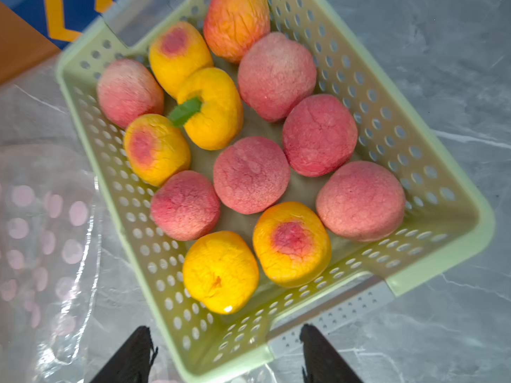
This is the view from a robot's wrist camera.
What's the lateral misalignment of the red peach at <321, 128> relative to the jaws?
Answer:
right by 7.1cm
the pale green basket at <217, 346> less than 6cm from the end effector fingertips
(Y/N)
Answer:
N
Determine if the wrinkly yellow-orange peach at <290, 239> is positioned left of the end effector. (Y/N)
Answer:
N
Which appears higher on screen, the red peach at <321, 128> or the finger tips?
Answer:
the red peach at <321, 128>
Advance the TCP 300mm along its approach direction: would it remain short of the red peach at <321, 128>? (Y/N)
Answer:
N
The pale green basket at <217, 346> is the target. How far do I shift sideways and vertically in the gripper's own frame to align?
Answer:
left by 0.7cm / down by 9.1cm
